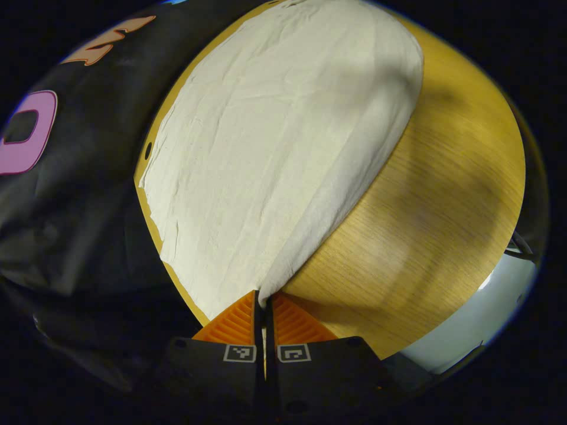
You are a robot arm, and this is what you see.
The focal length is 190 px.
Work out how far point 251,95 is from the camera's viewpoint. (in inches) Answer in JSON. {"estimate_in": 6.1}
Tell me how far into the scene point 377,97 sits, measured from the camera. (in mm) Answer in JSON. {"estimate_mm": 87}
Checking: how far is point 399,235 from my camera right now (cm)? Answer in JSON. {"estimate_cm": 8.7}
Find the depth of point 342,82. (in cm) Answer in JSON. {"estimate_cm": 10.0}
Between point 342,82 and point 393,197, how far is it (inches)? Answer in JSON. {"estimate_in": 3.8}
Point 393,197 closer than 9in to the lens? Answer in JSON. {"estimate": true}
